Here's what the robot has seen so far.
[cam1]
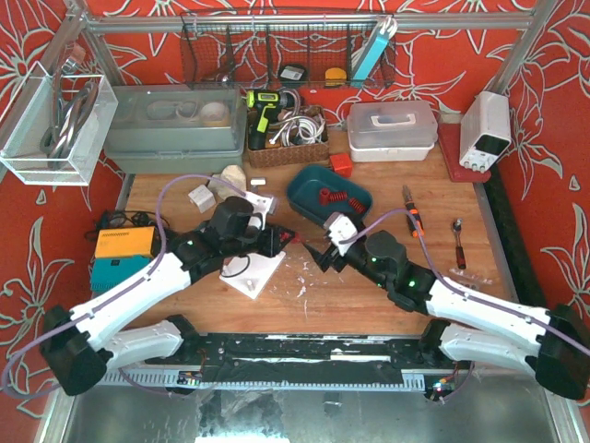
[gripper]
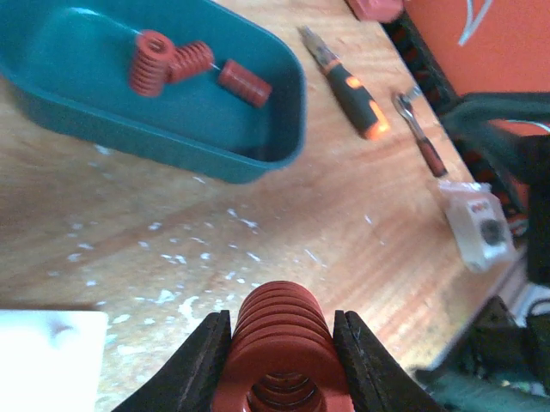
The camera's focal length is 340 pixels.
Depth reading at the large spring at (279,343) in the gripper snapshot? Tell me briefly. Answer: Close to 7.7cm.
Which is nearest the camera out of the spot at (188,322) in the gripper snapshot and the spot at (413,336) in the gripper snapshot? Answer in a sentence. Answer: That's the spot at (188,322) in the gripper snapshot.
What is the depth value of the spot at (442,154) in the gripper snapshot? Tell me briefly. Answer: Looks like 56.4cm.
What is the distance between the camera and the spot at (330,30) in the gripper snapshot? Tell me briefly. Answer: Looks like 52.5cm.
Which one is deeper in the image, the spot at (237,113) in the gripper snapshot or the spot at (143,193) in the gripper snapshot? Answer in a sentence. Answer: The spot at (237,113) in the gripper snapshot is deeper.
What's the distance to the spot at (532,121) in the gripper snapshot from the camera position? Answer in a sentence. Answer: It's about 12.0cm away.
